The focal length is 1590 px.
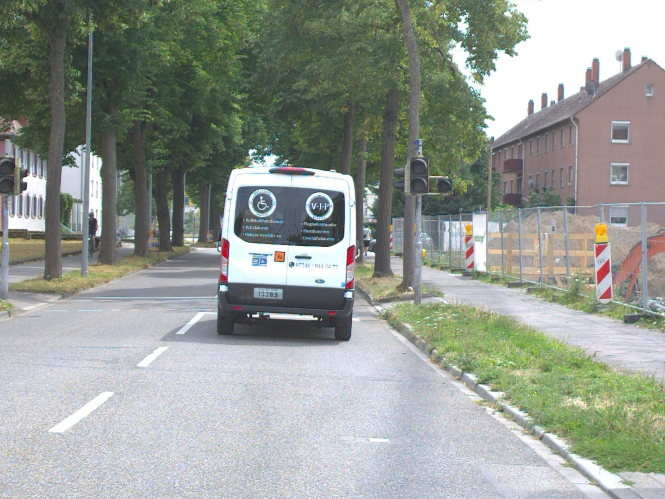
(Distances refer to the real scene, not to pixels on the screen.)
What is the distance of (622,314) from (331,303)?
8.54m

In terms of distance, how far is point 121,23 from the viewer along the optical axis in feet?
143

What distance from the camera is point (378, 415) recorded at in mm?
13980

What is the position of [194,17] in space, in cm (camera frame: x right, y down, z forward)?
(-453, -756, 5200)

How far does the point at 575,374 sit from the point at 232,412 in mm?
5100

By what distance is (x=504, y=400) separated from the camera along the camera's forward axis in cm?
1557

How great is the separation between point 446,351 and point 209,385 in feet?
19.2

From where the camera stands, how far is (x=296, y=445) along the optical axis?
37.9 ft

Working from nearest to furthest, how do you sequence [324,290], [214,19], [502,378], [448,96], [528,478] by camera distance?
[528,478], [502,378], [324,290], [448,96], [214,19]

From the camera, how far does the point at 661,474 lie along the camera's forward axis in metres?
10.4

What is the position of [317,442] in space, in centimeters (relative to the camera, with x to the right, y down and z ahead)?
(-11, 142, 1176)

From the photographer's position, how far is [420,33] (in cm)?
3614

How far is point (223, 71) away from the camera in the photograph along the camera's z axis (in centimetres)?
6704

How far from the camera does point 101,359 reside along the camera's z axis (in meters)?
19.0

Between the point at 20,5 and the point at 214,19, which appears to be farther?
the point at 214,19

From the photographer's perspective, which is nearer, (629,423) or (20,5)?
(629,423)

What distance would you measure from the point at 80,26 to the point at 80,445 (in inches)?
1179

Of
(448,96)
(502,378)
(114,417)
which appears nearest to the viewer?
(114,417)

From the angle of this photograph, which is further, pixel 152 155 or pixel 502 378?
pixel 152 155

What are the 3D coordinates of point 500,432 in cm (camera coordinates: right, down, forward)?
(138, 149, 1299)

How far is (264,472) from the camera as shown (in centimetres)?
1018

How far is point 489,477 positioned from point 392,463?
28.7 inches

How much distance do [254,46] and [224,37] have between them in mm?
4425
